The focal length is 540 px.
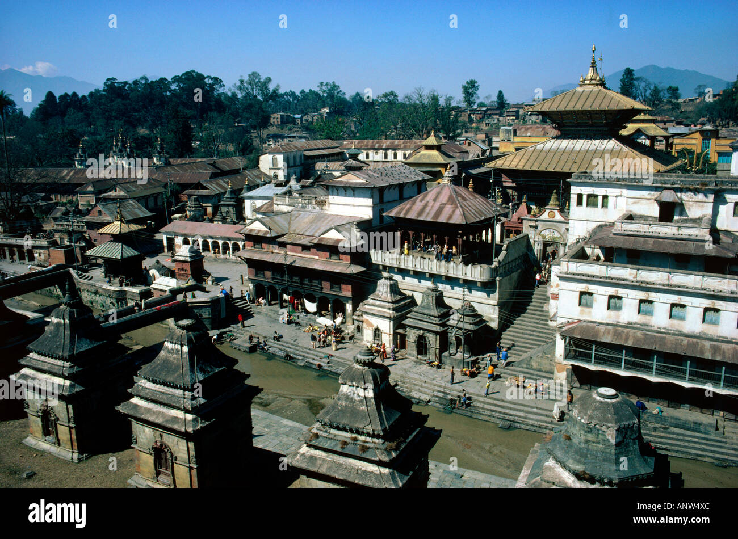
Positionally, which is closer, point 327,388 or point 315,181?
point 327,388

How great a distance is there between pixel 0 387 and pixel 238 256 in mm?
28948

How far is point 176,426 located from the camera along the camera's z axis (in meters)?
11.8

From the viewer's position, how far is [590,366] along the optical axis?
26.9m

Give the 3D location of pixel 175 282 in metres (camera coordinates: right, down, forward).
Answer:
(-15.22, 1.05, 42.19)

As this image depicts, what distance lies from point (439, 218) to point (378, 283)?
5965 millimetres

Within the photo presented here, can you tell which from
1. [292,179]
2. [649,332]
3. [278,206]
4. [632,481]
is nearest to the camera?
[632,481]

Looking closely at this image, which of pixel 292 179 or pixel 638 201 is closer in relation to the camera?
pixel 638 201

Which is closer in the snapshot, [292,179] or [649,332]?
[649,332]

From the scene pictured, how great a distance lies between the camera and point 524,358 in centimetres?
3088

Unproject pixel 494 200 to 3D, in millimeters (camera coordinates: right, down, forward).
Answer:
(9711, -5351, 41688)

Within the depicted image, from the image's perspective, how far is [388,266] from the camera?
125 feet

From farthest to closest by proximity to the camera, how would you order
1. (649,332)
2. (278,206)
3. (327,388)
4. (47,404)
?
1. (278,206)
2. (327,388)
3. (649,332)
4. (47,404)

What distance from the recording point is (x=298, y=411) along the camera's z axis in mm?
28922

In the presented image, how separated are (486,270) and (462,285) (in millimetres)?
2249

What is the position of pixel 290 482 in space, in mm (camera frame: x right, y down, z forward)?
(-1934, 5244, 13219)

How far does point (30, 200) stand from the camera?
7669 centimetres

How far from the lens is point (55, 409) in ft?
46.9

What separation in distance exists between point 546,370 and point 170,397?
2293 centimetres

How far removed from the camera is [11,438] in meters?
14.9

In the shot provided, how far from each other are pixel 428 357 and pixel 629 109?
74.1ft

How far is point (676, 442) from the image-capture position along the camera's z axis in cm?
2430
